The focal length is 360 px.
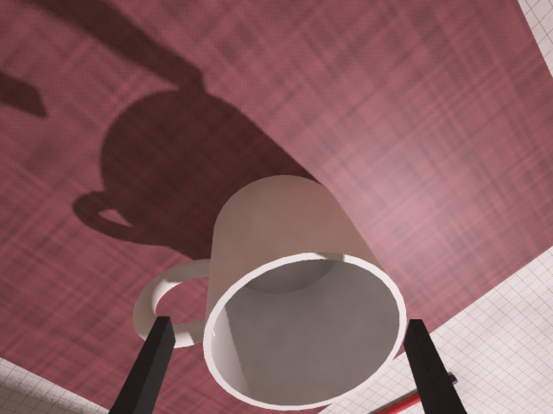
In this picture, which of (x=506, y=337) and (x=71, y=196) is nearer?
(x=71, y=196)

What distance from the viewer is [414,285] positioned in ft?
0.844

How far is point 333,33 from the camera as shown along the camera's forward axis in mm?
182

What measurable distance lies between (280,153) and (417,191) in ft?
0.305

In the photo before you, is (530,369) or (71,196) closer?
(71,196)

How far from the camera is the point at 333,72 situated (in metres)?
0.190

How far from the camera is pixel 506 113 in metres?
0.210

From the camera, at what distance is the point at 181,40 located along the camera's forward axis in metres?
0.176

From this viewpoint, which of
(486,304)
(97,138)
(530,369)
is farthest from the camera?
(530,369)

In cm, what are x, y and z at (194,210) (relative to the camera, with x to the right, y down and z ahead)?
(-4.8, 0.2, 21.3)

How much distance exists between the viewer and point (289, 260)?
0.132m

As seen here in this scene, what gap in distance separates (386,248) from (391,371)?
0.122m

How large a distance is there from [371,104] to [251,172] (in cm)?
7.9

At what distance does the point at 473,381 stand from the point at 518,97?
9.72 inches

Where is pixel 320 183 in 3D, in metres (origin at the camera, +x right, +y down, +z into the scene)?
(0.027, -0.015, 0.215)

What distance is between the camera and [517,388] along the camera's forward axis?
12.77 inches

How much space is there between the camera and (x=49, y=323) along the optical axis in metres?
0.234

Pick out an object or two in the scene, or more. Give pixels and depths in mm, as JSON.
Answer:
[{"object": "pen", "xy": [408, 401], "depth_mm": 304}, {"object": "mug", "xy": [289, 308], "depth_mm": 228}]
